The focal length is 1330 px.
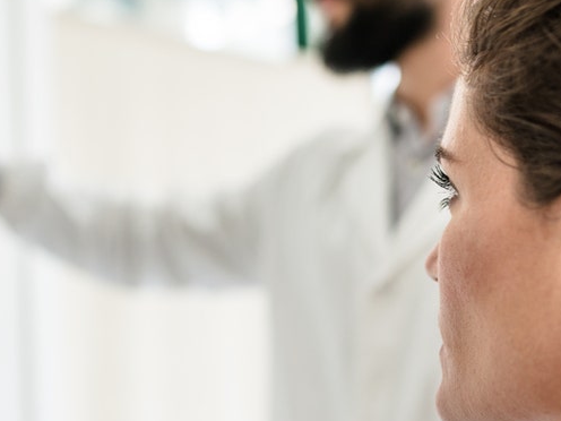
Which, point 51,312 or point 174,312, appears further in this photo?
point 174,312

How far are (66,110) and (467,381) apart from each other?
124 centimetres

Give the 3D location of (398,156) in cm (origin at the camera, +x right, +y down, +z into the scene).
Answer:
(14, -6, 156)

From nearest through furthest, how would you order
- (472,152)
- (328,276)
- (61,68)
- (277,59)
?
(472,152), (328,276), (61,68), (277,59)

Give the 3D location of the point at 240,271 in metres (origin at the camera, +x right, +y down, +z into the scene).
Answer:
(-0.05, 0.08, 1.74)

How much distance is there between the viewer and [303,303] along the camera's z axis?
153 cm

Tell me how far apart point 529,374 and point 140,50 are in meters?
1.37

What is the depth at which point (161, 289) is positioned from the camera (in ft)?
6.04

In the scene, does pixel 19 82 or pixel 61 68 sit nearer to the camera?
pixel 19 82

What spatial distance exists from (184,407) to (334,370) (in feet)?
1.96

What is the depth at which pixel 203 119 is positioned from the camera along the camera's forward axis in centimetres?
211

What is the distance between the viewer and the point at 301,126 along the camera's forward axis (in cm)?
228

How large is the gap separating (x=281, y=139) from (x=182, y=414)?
0.50m

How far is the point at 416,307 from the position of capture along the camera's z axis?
55.6 inches

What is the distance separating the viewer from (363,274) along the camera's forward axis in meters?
1.47

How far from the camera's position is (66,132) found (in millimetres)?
1921

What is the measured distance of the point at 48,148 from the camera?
1.65 metres

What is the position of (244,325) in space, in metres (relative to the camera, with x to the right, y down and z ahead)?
(-0.06, 0.18, 2.14)

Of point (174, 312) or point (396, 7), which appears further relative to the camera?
point (174, 312)

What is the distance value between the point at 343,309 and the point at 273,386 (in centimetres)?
15

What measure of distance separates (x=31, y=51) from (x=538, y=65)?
1.00 m

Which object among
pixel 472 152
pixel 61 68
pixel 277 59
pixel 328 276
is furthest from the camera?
pixel 277 59

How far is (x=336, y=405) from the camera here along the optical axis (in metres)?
1.48
